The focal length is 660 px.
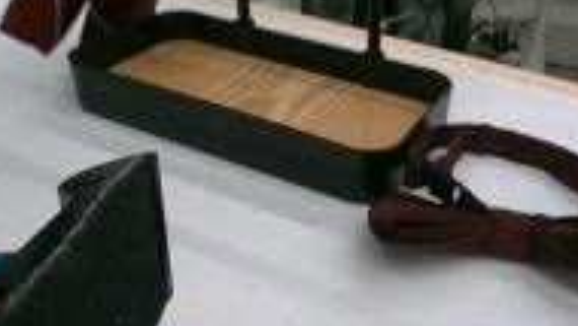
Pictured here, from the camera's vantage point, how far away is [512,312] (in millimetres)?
247

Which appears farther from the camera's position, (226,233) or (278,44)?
(278,44)

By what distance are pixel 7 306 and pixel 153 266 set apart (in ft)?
0.103

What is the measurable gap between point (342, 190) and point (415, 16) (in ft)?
5.147

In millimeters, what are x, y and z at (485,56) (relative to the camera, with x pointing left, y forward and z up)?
(-615, 2013, 333)

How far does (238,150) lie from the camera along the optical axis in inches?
13.01

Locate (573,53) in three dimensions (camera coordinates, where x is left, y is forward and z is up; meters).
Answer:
(-0.933, 2.076, 0.360)

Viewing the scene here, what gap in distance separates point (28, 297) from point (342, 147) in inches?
9.17

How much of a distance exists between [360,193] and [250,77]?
0.128m

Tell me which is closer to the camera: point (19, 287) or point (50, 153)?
point (19, 287)

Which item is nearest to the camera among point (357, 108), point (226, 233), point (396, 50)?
point (226, 233)

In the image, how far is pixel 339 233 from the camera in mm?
289

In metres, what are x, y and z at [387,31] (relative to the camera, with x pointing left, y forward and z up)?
(-0.276, 1.807, 0.361)

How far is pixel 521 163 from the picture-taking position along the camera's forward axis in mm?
335

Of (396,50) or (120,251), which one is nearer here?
(120,251)

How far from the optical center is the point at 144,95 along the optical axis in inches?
13.70

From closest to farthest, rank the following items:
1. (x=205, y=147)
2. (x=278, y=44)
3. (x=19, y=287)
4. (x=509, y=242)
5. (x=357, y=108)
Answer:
1. (x=19, y=287)
2. (x=509, y=242)
3. (x=205, y=147)
4. (x=357, y=108)
5. (x=278, y=44)

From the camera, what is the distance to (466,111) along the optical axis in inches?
15.21

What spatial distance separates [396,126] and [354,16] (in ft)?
4.442

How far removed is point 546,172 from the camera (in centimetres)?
32.7

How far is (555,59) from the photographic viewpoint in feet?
6.650

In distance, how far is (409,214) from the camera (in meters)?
0.269
